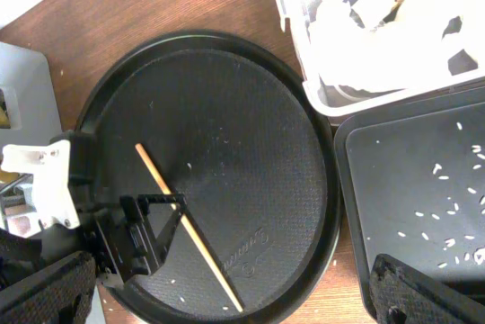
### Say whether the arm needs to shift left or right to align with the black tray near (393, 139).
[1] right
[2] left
1

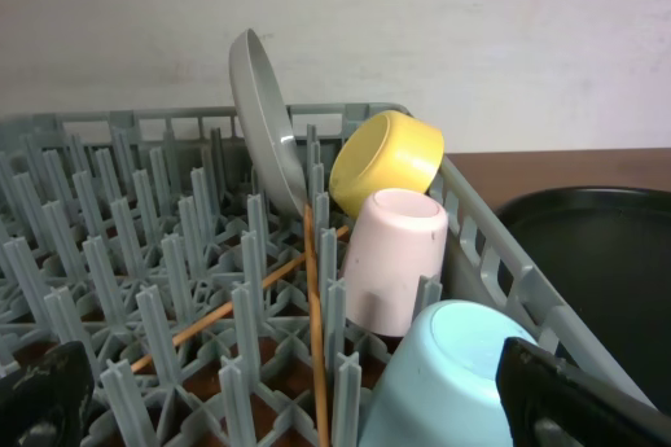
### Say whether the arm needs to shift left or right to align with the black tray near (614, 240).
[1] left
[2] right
2

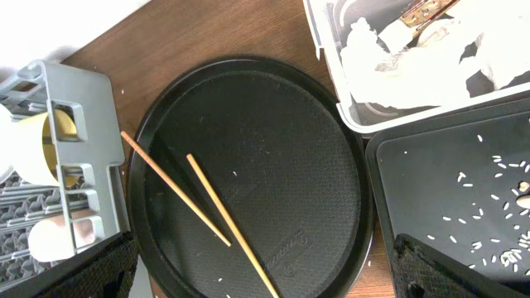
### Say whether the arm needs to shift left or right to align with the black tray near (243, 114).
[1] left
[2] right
1

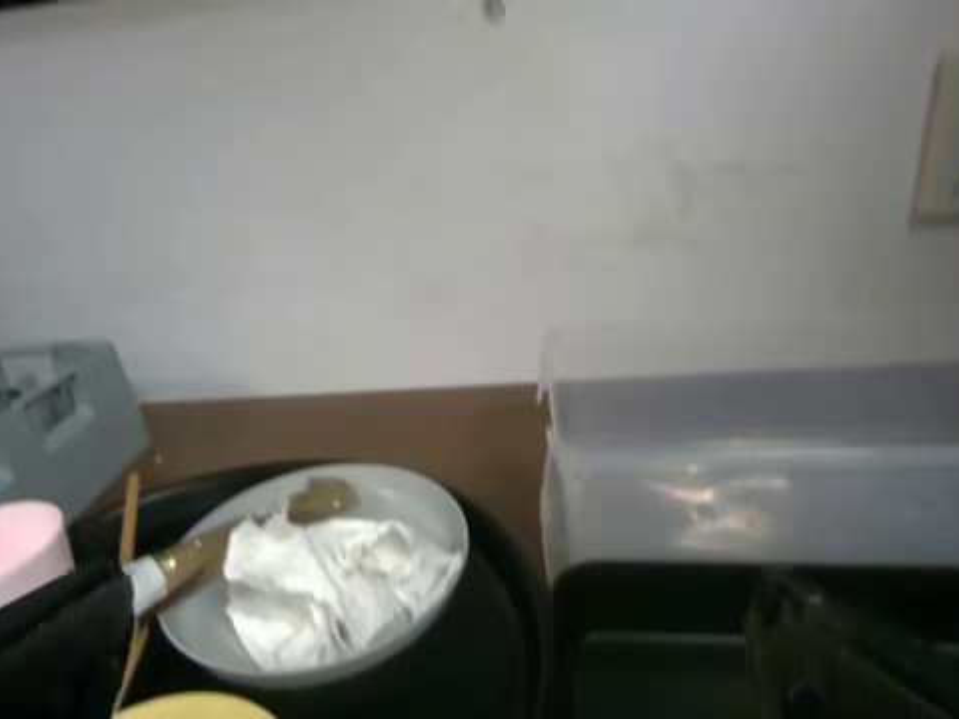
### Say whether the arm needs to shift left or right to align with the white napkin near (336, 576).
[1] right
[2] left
2

